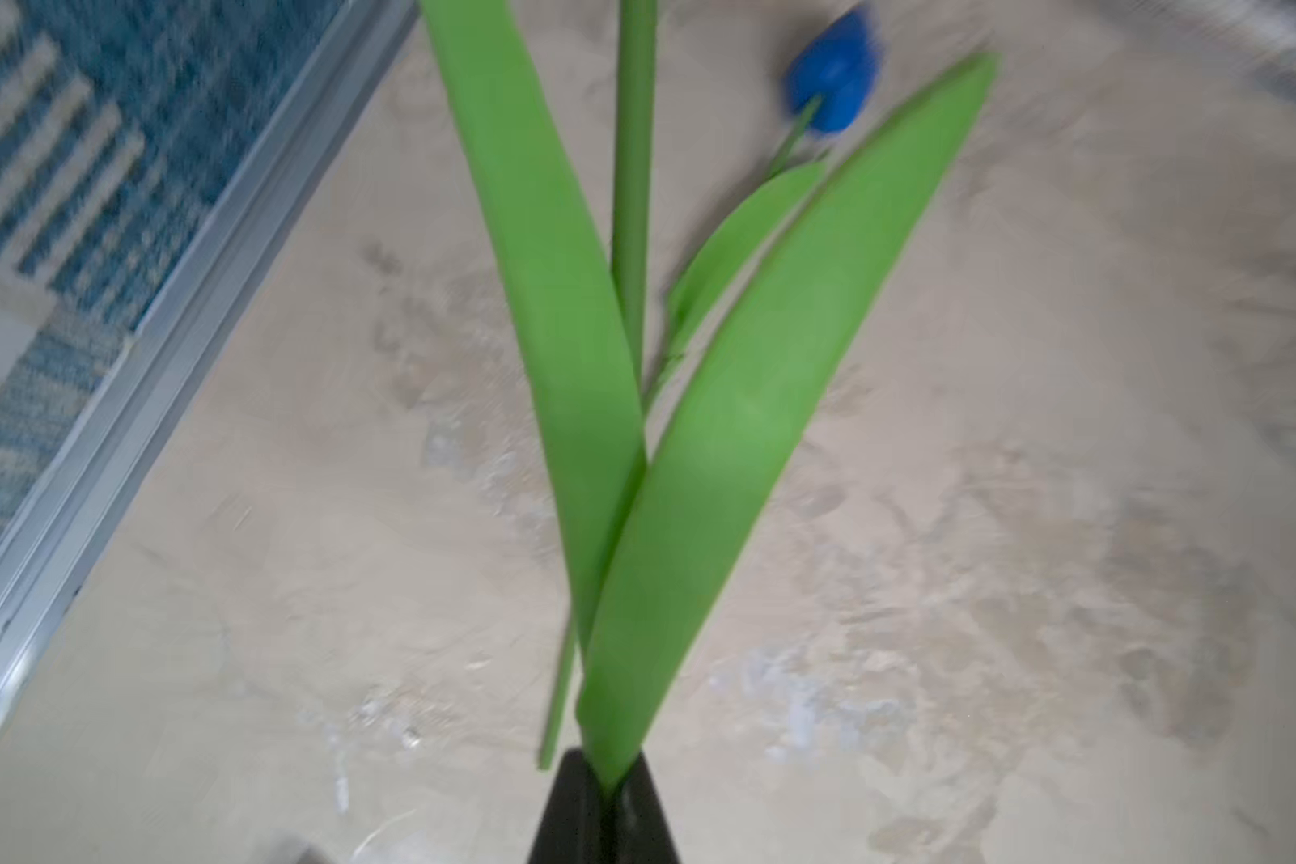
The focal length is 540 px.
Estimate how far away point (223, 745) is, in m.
0.190
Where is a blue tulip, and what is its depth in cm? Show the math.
Pixel: (835, 65)
Endpoints: (810, 44), (867, 98)
Span in pixels = √((867 - 810)² + (98 - 44)²) = 79 px
Actual span ≈ 3.0 cm
Depth = focal length × actual span / span in pixels = 540 × 3.0 / 79 = 20.5 cm
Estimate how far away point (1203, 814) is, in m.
0.214
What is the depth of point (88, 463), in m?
0.240
